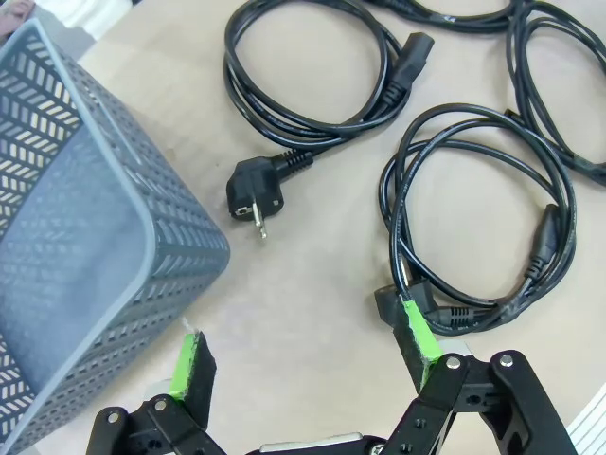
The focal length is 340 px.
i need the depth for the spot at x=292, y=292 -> 24.0 centimetres
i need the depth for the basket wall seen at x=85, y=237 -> 26.0 centimetres
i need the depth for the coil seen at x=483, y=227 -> 23.0 centimetres
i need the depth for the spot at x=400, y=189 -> 22.4 centimetres
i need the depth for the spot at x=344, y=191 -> 24.2 centimetres
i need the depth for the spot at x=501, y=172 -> 23.1 centimetres
